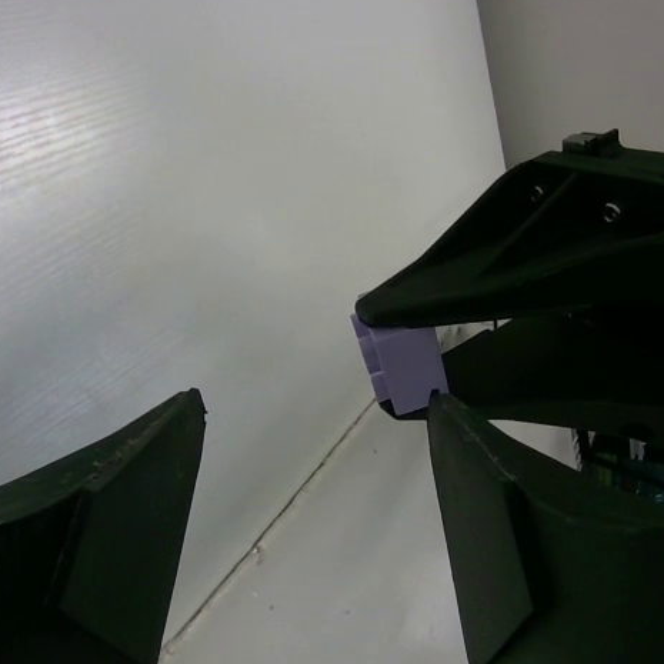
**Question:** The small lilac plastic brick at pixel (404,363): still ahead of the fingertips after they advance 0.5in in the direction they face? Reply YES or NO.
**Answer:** YES

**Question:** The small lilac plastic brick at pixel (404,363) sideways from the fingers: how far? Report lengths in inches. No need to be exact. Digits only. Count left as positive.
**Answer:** -1

